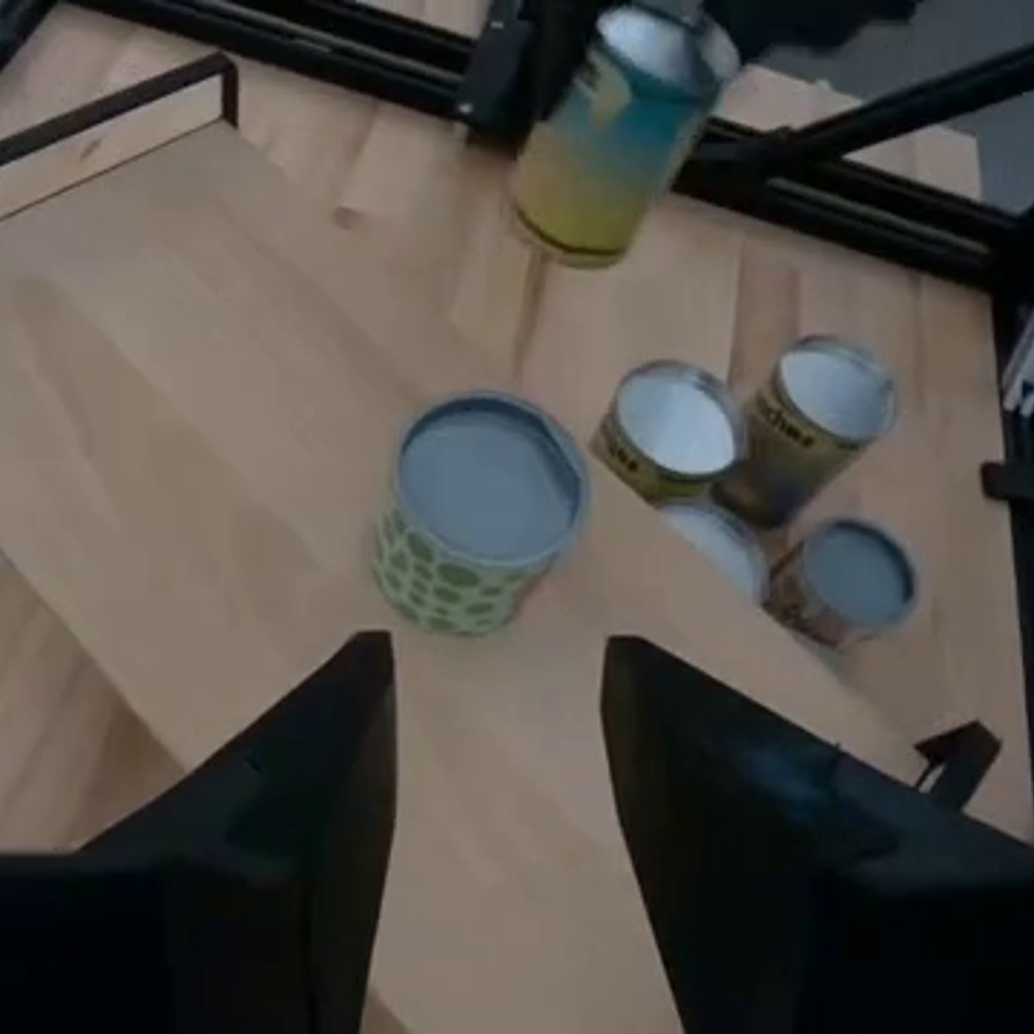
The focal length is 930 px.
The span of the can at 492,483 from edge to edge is 5.5 centimeters.
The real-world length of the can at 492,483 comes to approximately 8.2 centimeters.
